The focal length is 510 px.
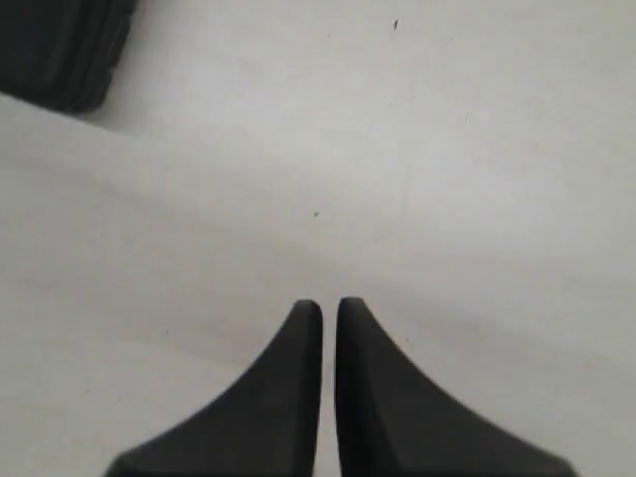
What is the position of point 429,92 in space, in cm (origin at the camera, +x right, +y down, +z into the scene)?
(6.3, -8.3, 28.5)

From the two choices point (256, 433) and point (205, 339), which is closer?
point (256, 433)

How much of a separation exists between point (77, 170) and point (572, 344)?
305 millimetres

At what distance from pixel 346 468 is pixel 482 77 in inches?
9.65

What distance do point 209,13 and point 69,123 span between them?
9.6 centimetres

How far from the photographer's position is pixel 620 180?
0.987 ft

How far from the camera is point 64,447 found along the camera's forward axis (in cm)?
29.9

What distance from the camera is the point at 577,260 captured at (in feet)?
1.006

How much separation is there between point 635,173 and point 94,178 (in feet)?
1.015

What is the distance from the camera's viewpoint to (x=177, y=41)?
0.271m

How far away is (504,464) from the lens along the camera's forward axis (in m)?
0.056

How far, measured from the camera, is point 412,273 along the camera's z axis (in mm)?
300

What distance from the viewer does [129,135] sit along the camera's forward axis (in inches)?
10.90

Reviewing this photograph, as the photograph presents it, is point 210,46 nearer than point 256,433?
No

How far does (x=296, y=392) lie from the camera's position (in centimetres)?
7.7

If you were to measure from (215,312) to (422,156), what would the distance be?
0.489 ft

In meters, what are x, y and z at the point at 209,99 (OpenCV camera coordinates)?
(-0.060, -0.077, 0.277)

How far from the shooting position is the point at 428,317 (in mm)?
305

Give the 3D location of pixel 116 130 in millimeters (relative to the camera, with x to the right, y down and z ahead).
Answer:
(-110, -59, 276)

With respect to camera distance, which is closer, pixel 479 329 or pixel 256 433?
pixel 256 433

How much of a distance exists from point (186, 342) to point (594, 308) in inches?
9.58
